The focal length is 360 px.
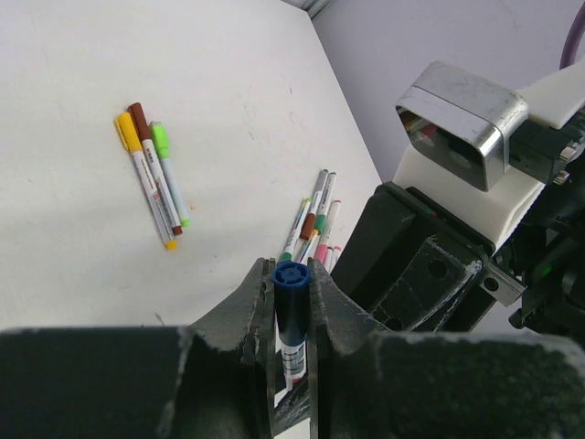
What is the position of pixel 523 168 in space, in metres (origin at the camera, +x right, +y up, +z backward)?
(0.087, 0.020, -0.133)

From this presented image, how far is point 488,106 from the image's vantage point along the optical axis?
0.12m

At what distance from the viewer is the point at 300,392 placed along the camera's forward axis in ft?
0.53

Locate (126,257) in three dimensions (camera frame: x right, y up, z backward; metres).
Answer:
(-0.143, -0.030, -0.307)

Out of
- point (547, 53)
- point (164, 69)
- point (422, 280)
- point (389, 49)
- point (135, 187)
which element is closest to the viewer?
point (422, 280)

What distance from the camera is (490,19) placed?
1.844 ft

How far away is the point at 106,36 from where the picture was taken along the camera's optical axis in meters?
0.37

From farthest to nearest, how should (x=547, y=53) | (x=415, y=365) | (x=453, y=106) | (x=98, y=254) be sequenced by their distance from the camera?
(x=547, y=53) > (x=98, y=254) > (x=453, y=106) > (x=415, y=365)

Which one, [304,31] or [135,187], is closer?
[135,187]

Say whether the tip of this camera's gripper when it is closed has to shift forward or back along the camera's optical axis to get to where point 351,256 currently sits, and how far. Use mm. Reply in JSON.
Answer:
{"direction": "forward", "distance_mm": 25}

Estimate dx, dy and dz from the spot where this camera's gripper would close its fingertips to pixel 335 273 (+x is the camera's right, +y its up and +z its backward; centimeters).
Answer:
(2.1, -0.7, -3.0)

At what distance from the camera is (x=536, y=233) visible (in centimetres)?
21.3

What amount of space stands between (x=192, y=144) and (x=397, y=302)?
0.32 meters

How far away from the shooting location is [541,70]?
1.748 ft

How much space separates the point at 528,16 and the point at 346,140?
1.062 ft

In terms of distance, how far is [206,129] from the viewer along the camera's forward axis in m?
0.42

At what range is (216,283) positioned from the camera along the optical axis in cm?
35.9

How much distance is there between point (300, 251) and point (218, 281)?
0.12 meters

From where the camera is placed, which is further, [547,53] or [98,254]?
[547,53]

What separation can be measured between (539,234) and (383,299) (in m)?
0.12

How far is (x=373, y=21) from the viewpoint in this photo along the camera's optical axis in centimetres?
68.1

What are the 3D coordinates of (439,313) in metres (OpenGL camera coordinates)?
(0.063, -0.038, -0.153)

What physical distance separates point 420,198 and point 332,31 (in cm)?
68.5

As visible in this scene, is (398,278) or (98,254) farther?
(98,254)

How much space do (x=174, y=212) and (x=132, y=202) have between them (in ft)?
0.12

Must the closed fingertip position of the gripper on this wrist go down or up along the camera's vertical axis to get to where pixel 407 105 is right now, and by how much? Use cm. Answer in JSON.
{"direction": "up", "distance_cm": 6.3}

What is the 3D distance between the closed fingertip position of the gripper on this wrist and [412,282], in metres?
0.05
